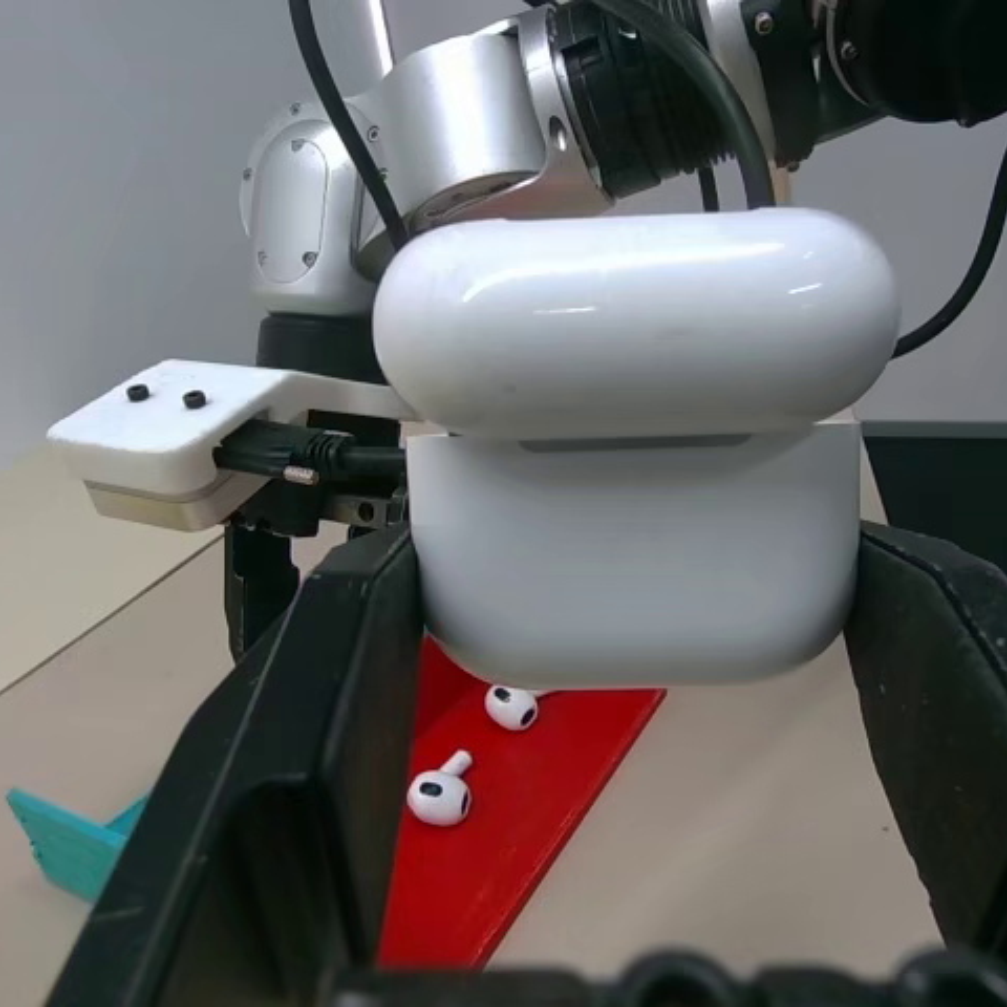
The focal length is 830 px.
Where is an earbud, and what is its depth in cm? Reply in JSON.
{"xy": [510, 708], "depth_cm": 27.1}
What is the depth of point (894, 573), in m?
0.083
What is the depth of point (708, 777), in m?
0.239
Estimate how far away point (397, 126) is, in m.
0.242
